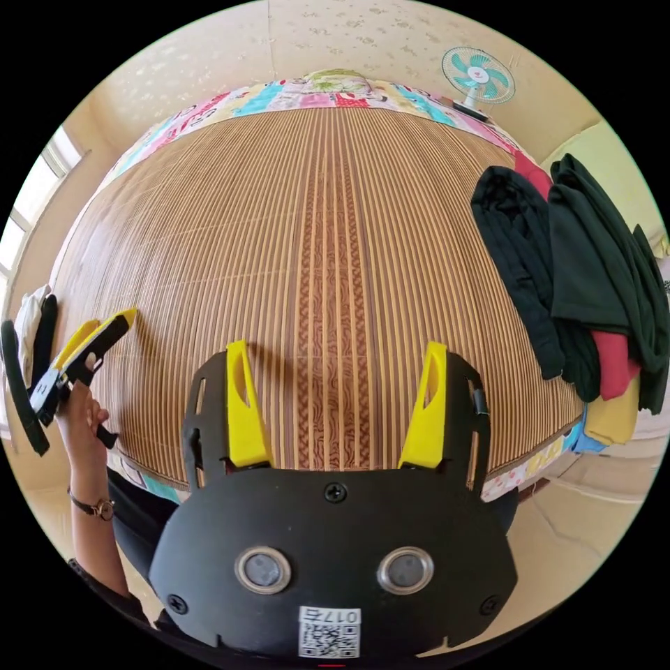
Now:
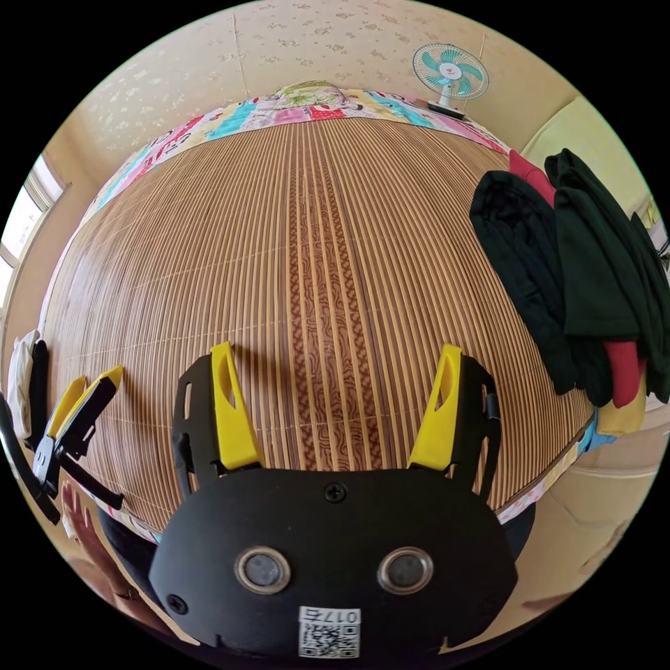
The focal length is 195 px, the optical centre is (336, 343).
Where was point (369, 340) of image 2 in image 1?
[367, 292]
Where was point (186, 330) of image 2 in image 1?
[205, 274]
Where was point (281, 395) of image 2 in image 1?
[285, 330]
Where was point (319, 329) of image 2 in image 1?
[324, 279]
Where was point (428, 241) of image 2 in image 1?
[429, 221]
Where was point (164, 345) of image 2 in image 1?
[182, 287]
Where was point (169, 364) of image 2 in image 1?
[185, 303]
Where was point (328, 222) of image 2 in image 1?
[341, 196]
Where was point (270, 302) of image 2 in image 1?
[284, 255]
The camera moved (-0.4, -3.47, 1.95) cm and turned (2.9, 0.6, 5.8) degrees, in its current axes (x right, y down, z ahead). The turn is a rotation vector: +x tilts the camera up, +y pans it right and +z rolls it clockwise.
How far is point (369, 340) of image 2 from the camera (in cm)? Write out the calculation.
Same point in image 1: (367, 292)
Lens distortion: small
With the camera's turn undone = (367, 292) rotated by (-2.9, -0.6, -5.8) degrees = (360, 300)
Shift in y = 300 - 340 = -40 px
Pixels from centre = 300 - 343 = -43 px
Depth = (focal length * move down - pixels from centre * move ahead) / shift = (195 * (-3.47) - (-43) * 1.95) / (-40) = (-676.65 - (-83.85)) / (-40) = -592.8 / (-40) = 14.8 cm
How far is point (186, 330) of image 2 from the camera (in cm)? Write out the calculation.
Same point in image 1: (205, 274)
Lens distortion: too large to triangulate
Estimated depth ≈ 14.5 cm
